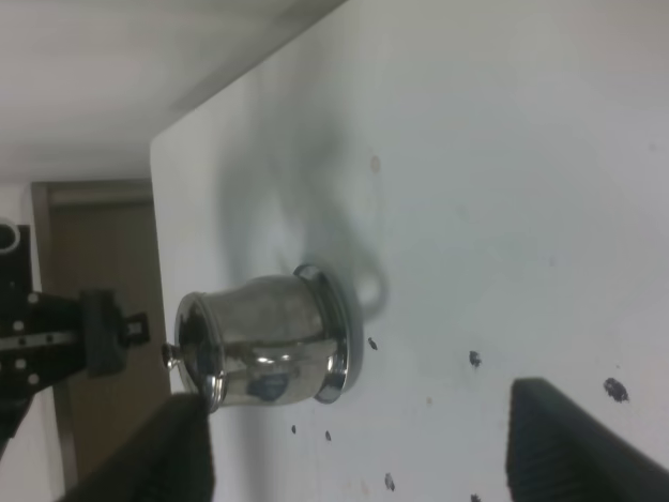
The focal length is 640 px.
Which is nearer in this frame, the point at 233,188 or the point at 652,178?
the point at 652,178

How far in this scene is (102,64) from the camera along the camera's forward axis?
53.5 centimetres

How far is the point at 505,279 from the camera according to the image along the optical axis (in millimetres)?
303

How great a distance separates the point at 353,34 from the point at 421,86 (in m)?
0.085

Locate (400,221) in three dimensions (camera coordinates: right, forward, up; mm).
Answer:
(39, 381, 18)

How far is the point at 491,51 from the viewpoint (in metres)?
0.306

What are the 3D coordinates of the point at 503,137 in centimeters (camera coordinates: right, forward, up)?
(7.8, 30.1, 5.2)

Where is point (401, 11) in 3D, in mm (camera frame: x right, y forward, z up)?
(38, 372, 137)

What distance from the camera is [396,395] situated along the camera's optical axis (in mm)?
392

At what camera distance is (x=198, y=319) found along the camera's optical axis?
40.6 centimetres

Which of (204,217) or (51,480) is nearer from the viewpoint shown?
(204,217)

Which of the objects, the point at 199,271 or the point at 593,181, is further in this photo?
the point at 199,271

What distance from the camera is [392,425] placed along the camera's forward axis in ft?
1.308

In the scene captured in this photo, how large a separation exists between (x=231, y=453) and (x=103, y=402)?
13.40 inches

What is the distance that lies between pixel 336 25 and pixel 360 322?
7.90 inches

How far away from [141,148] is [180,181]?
0.207 feet

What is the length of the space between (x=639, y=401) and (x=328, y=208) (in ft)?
0.858

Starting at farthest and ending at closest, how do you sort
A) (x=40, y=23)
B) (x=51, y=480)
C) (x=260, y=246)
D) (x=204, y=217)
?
(x=51, y=480) → (x=204, y=217) → (x=260, y=246) → (x=40, y=23)

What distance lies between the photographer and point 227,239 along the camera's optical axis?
68.3cm

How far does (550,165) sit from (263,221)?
338 millimetres

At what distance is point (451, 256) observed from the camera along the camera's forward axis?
340 millimetres

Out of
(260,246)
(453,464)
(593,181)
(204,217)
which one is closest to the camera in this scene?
(593,181)

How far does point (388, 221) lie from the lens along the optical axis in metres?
0.393
